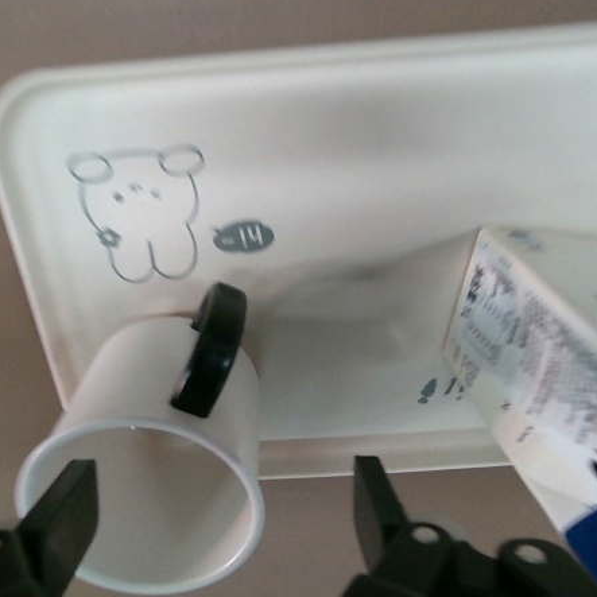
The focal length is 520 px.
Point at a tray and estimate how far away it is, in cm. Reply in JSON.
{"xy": [324, 179], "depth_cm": 23.2}
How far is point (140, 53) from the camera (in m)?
0.21
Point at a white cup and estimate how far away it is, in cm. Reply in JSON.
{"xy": [179, 452], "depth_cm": 28.7}
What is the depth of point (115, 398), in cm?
19.6
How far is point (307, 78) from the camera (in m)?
0.21
